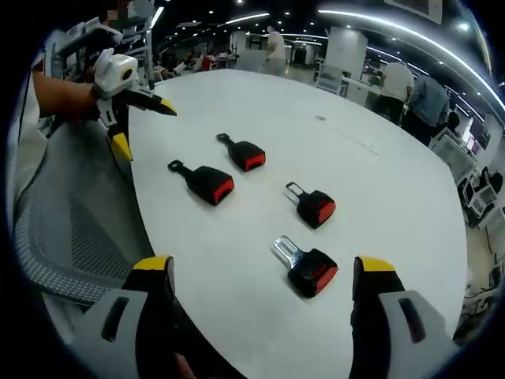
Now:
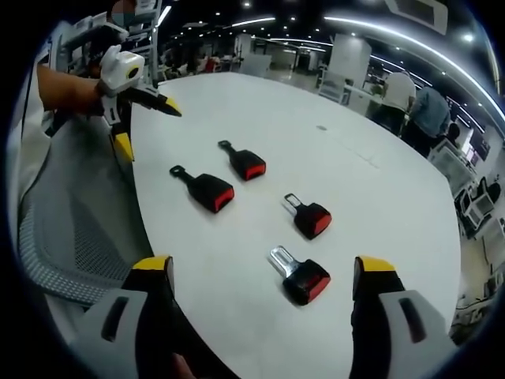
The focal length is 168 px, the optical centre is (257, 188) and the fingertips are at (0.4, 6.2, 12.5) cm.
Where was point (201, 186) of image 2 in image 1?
[200, 179]
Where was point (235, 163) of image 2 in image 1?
[234, 154]
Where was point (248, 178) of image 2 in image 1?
[248, 169]
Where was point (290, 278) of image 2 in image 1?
[295, 269]
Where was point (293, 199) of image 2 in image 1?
[295, 187]
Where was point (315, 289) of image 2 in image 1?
[322, 280]
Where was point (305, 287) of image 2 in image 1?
[312, 278]
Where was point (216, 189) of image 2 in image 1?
[215, 180]
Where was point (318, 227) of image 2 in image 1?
[322, 215]
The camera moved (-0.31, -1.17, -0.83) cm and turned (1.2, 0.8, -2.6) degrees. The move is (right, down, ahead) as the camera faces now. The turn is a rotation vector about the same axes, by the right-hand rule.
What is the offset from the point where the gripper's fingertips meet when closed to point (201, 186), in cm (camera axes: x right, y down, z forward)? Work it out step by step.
In image 1: (200, 179)
Lens distortion: small
With the camera's turn undone = (200, 179) rotated by (-1.2, -0.8, 2.6) degrees = (198, 180)
Shift in y = 180 - 186 = -6 px, too small to triangulate
Estimated depth: about 28.1 cm
Right of the camera: about -9.7 cm
Down from the camera: about -0.3 cm
Offset = (right, down, depth) - fingertips = (-9.7, -0.3, 28.1) - (0.4, 6.2, 12.5) = (-10.1, -6.5, 15.6) cm
Between the fingers? no
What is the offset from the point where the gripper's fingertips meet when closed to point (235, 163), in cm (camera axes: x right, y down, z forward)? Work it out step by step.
In image 1: (234, 154)
Lens distortion: small
With the camera's turn undone = (234, 154) rotated by (-1.2, -0.8, 2.6) degrees = (233, 157)
Shift in y = 157 - 163 = -6 px, too small to triangulate
Estimated depth: about 35.0 cm
Right of the camera: about -4.6 cm
Down from the camera: about -5.4 cm
Offset = (right, down, depth) - fingertips = (-4.6, -5.4, 35.0) - (0.4, 6.2, 12.5) = (-5.0, -11.6, 22.5) cm
Between the fingers? no
